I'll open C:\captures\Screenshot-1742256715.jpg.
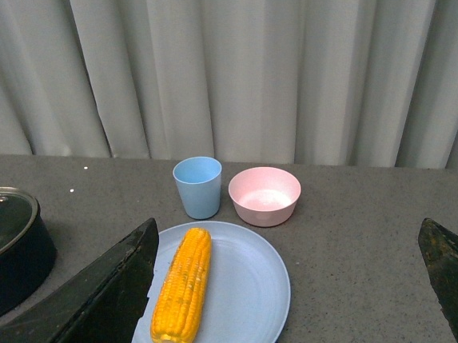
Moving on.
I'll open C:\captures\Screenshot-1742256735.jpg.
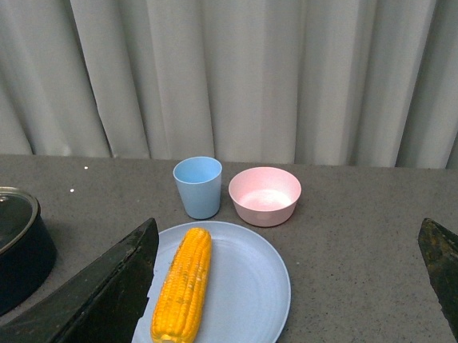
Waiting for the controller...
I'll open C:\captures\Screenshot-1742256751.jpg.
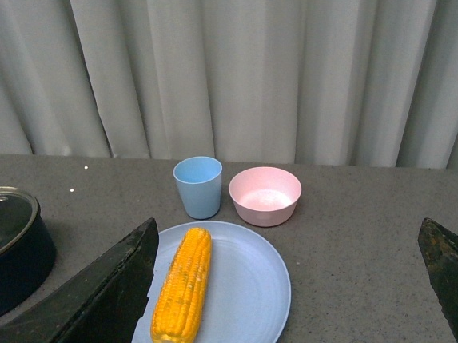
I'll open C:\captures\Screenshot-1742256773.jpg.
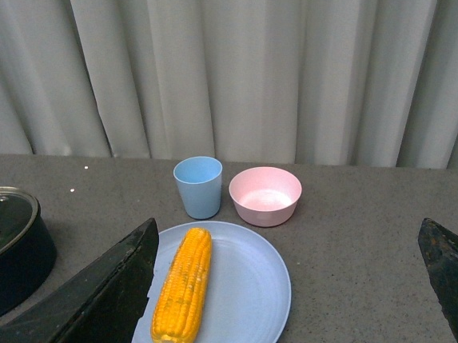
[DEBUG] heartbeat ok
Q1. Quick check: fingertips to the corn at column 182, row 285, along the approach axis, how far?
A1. 160mm

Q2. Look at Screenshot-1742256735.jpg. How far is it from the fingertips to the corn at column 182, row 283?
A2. 303mm

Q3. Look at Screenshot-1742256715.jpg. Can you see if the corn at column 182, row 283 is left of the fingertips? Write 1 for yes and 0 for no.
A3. 1

